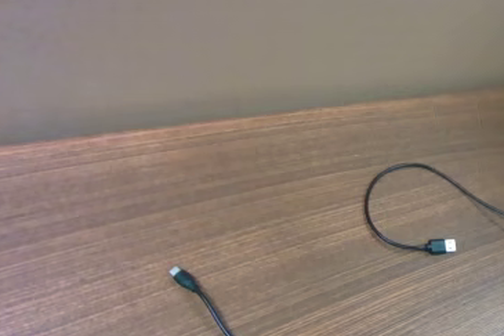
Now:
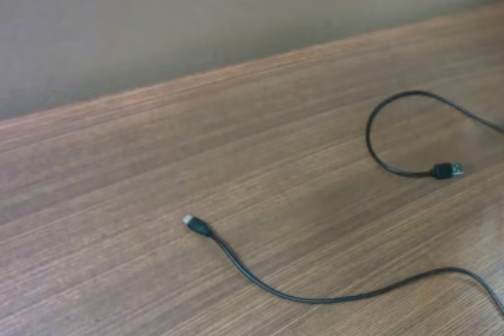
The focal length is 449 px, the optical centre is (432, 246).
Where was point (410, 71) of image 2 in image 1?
[413, 143]
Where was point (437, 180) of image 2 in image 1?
[430, 255]
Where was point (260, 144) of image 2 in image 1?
[259, 200]
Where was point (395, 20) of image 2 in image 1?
[403, 92]
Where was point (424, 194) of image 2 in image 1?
[416, 268]
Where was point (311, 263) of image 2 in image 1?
[296, 330]
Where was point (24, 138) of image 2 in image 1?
[14, 169]
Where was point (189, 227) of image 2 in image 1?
[175, 280]
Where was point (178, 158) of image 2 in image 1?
[174, 206]
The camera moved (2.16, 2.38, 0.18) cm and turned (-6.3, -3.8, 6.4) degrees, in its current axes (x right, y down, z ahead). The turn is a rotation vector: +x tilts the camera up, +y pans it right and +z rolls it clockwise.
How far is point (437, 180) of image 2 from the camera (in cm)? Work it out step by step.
Match in image 1: (430, 255)
Lens distortion: small
With the camera's turn undone = (430, 255) rotated by (6.3, 3.8, -6.4) degrees = (458, 204)
Disparity in y = 204 − 180 = 24 px
Pixels from centre = 204 − 246 = -42 px
Depth = (focal length × move down − pixels from centre × move ahead) / disparity = (449 × 2.38 − (-42) × 0.18) / 24 = (1068.62 − (-7.56)) / 24 = 1076.18 / 24 = 44.8 cm
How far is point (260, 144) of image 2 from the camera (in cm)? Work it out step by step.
Match in image 1: (259, 200)
Lens distortion: small
With the camera's turn undone = (259, 200) rotated by (6.3, 3.8, -6.4) degrees = (283, 169)
Disparity in y = 169 − 144 = 25 px
Pixels from centre = 169 − 246 = -77 px
Depth = (focal length × move down − pixels from centre × move ahead) / disparity = (449 × 2.38 − (-77) × 0.18) / 25 = (1068.62 − (-13.86)) / 25 = 1082.48 / 25 = 43.3 cm
